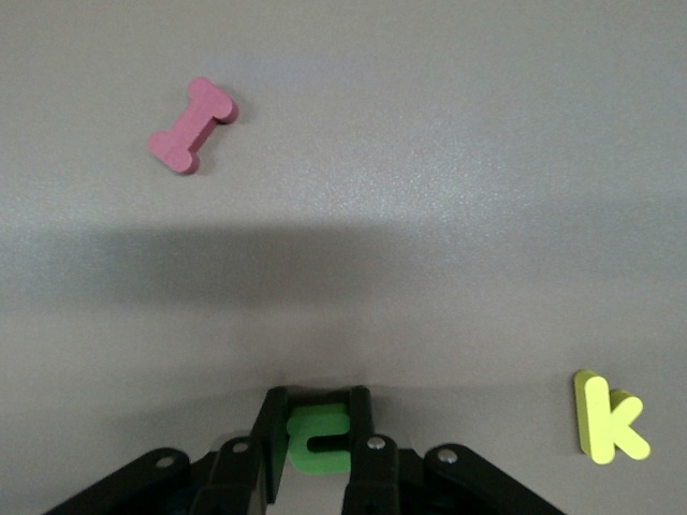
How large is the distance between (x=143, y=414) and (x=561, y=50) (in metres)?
0.205

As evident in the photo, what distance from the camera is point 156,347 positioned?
0.153 m

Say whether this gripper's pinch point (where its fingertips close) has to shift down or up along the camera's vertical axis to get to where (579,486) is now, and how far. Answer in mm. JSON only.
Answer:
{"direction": "down", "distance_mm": 29}

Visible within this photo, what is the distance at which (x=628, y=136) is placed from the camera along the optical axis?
0.499 ft

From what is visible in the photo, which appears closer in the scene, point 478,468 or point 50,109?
point 478,468

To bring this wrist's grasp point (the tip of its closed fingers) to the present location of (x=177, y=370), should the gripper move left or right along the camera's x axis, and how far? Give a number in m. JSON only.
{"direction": "left", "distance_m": 0.052}

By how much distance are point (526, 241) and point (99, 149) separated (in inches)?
6.29

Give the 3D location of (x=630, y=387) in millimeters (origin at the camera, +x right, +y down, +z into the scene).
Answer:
(109, 49, 158)

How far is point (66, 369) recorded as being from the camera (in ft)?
0.502

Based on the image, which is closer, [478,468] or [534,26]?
[478,468]

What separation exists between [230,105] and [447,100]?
77mm

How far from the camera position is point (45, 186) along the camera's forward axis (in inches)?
5.87

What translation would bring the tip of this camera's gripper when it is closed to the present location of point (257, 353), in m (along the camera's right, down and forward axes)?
(-0.022, -0.025, -0.010)

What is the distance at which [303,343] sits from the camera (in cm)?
15.4

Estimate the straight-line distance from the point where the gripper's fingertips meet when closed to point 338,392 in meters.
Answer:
0.015

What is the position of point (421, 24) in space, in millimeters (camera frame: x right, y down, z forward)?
(27, -85, 148)

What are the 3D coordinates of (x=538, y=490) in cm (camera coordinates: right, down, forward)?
(7.5, 9.0, 16.0)

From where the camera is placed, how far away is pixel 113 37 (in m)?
0.147

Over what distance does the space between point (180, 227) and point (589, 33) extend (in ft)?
0.541

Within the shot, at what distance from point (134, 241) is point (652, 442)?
0.211m

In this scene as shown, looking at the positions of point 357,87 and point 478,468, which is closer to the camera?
point 478,468

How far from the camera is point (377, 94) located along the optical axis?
15.0 centimetres

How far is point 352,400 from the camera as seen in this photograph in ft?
0.482

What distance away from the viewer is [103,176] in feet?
0.490

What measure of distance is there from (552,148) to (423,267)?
2.54 inches
